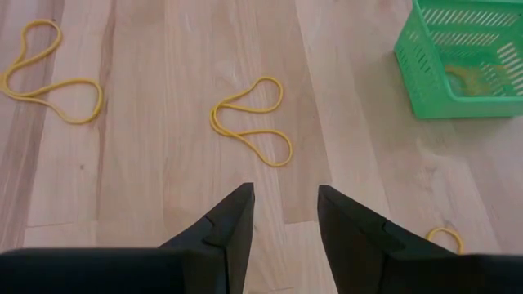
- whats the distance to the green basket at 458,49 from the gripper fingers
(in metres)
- 0.315 metres.
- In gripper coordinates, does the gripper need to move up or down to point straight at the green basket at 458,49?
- Up.
